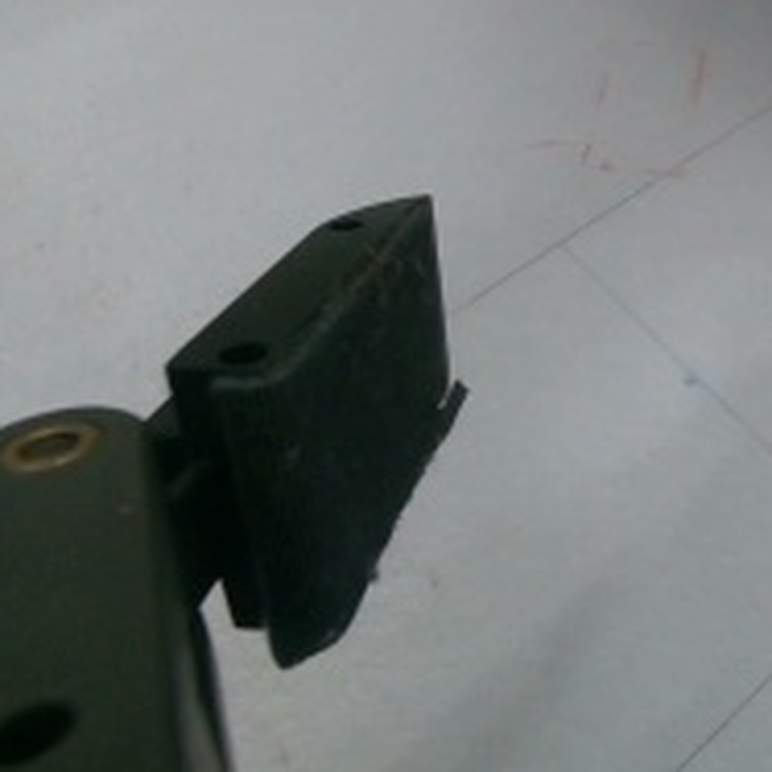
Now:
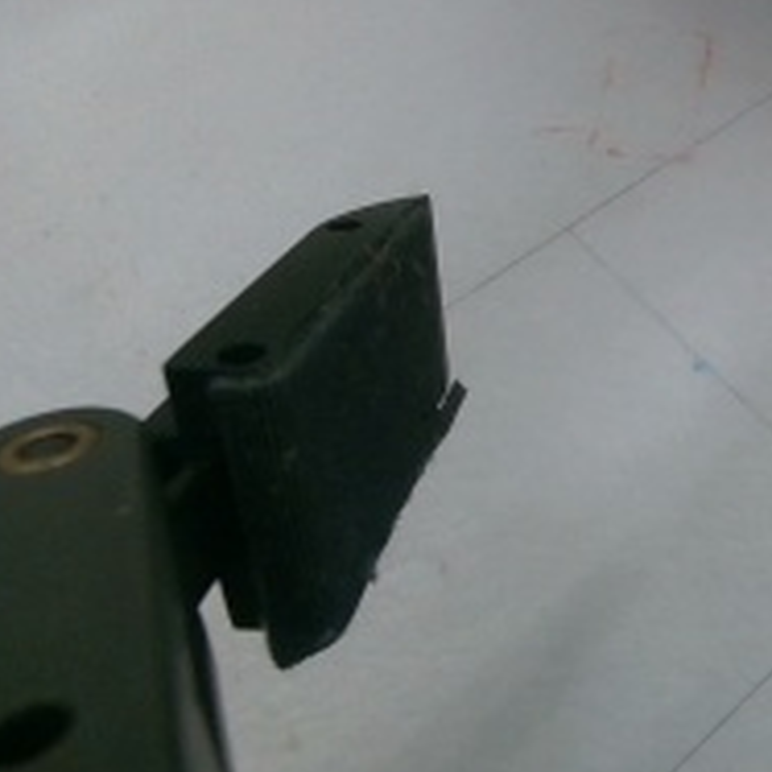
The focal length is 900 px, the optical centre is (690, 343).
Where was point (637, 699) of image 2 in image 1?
[628, 713]
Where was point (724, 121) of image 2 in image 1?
[717, 136]
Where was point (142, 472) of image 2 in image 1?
on the gripper
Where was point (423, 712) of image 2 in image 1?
[414, 725]
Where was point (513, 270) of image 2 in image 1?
[507, 284]
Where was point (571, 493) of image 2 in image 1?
[563, 506]
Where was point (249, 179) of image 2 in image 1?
[244, 192]
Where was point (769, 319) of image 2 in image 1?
[761, 334]
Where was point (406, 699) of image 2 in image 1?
[397, 713]
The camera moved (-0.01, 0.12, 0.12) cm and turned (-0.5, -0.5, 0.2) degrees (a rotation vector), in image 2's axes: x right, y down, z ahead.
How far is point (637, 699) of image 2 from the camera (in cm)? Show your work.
Same point in image 1: (628, 713)
Lens distortion: small
Corrected for the turn = (628, 713) rotated by (0.5, 0.5, -0.2) degrees = (637, 704)
Shift in y = 704 - 699 = 5 px, too small to triangulate
Depth by eye ≈ 14.2 cm
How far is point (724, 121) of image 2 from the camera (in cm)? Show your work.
Same point in image 1: (717, 136)
Lens distortion: small
Corrected for the turn = (717, 136) rotated by (0.5, 0.5, -0.2) degrees = (724, 128)
Shift in y = 128 - 121 = 7 px, too small to triangulate
Depth by eye ≈ 20.8 cm
